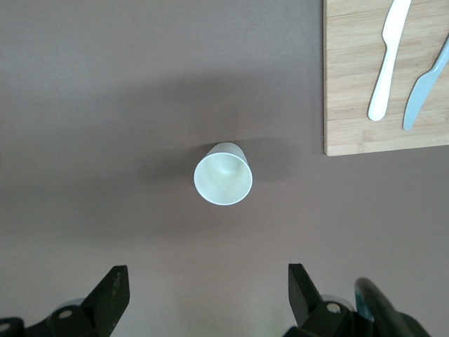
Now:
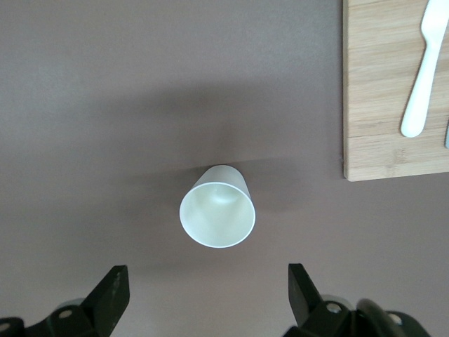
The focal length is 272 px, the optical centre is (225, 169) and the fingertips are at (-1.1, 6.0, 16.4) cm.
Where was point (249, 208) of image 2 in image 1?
[247, 174]
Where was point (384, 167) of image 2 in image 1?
[355, 144]
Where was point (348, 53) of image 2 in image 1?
[327, 53]
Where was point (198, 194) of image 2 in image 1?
[208, 163]
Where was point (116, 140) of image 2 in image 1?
[139, 121]
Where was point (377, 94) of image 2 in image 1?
[349, 86]
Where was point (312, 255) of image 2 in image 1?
[300, 218]
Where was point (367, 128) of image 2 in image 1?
[342, 113]
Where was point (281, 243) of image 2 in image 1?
[274, 207]
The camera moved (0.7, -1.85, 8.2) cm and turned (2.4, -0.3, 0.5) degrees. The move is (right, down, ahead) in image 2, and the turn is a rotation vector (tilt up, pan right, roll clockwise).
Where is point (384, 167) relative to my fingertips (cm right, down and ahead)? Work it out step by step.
Same point in image 1: (355, 144)
Lens distortion: small
Without the rotation = (355, 144) rotated by (-2.4, 0.3, -0.5) degrees = (356, 154)
Parallax in x = 356 - 384 = -28 px
Pixels from centre = 356 - 225 = 131 px
Depth = (focal length * move right - pixels from centre * move ahead) / parallax = (272 * 0.7 - 131 * 8.2) / (-28) = (190.4 - 1074.2) / (-28) = -883.8 / (-28) = 31.6 cm
Right of the camera = (x - centre x) * depth / focal length = (384 - 225) * 31.6 / 272 = 18.5 cm
Down from the camera = (y - centre y) * depth / focal length = (167 - 169) * 31.6 / 272 = -0.2 cm
From the fingertips = (right, down, depth) - fingertips = (18.5, -0.2, 31.6) - (-1.1, 6.0, 16.4) = (19.6, -6.2, 15.2) cm
If I closed now, would that point be between the fingertips? no
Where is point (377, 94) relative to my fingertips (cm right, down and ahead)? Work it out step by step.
Same point in image 1: (349, 86)
Lens distortion: small
Without the rotation = (349, 86) rotated by (-2.4, 0.3, -0.5) degrees = (349, 97)
Parallax in x = 349 - 377 = -28 px
Pixels from centre = 349 - 225 = 124 px
Depth = (focal length * move right - pixels from centre * move ahead) / parallax = (272 * 0.7 - 124 * 8.2) / (-28) = (190.4 - 1016.8) / (-28) = -826.4 / (-28) = 29.5 cm
Right of the camera = (x - centre x) * depth / focal length = (377 - 225) * 29.5 / 272 = 16.5 cm
Down from the camera = (y - centre y) * depth / focal length = (94 - 169) * 29.5 / 272 = -8.1 cm
From the fingertips = (right, down, depth) - fingertips = (16.5, -8.1, 29.5) - (-1.1, 6.0, 16.4) = (17.6, -14.1, 13.1) cm
If I closed now, would that point be between the fingertips? no
